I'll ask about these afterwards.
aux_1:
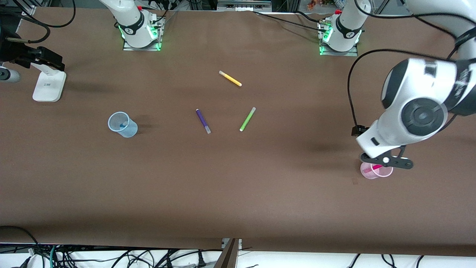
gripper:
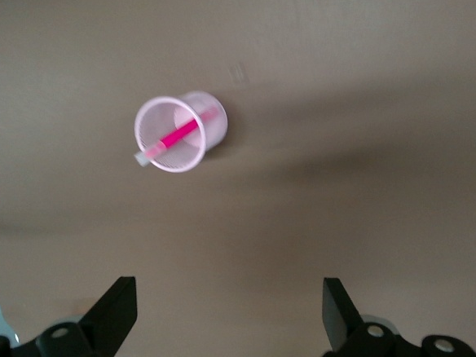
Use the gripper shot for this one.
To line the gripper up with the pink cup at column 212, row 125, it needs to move 4 centimeters to the left.
